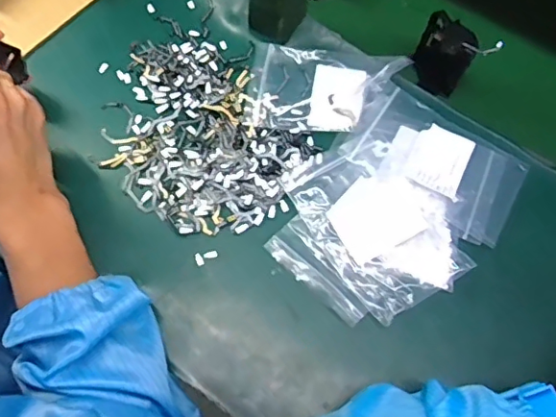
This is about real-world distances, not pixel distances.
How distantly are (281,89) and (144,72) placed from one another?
0.134 m

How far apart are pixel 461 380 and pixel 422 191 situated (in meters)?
0.158

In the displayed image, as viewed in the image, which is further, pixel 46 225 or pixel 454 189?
pixel 454 189

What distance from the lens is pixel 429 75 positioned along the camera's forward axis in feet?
1.782

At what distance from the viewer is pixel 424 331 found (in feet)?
1.421

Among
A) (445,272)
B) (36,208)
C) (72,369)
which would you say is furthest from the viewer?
(445,272)

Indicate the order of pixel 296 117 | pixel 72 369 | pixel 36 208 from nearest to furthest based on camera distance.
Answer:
1. pixel 72 369
2. pixel 36 208
3. pixel 296 117

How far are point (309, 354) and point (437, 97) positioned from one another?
27.1cm

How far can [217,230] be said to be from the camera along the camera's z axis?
463 mm

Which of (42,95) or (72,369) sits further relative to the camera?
(42,95)

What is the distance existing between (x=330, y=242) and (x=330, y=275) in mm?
28

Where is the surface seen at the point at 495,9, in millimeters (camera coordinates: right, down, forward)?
(338, -309, 831)

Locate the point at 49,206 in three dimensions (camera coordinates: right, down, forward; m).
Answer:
(-0.175, -0.002, 0.416)

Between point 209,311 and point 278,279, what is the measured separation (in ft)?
0.202

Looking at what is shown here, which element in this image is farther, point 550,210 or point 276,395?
point 550,210

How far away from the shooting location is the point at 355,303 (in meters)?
0.432

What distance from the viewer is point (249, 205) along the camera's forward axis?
468 mm

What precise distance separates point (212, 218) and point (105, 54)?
0.209 meters

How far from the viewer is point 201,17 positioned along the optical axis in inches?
21.88

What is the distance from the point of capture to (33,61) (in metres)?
0.532

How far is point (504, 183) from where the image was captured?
0.480 metres

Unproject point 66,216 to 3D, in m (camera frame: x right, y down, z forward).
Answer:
(-0.165, 0.006, 0.425)

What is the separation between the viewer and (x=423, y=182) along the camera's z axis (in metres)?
0.472
